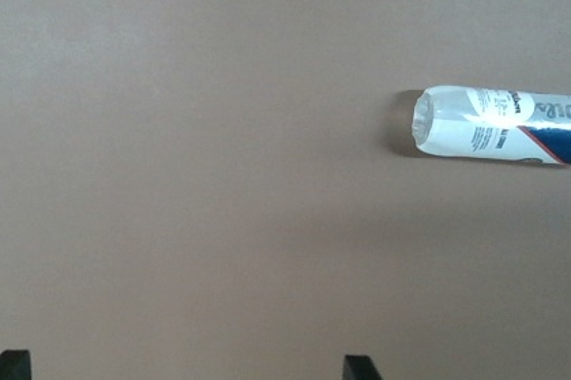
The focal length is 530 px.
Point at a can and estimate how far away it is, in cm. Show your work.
Pixel: (459, 121)
Edges: (524, 159), (529, 93)
Size in the image = √((529 - 524)² + (159 - 93)²) = 66 px
Actual size ≈ 6.9 cm
Distance = focal length · actual size / size in the image = 530 · 6.9 / 66 = 55.4 cm
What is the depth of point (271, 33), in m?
0.59
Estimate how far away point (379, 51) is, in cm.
58.9
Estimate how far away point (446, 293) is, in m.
0.64
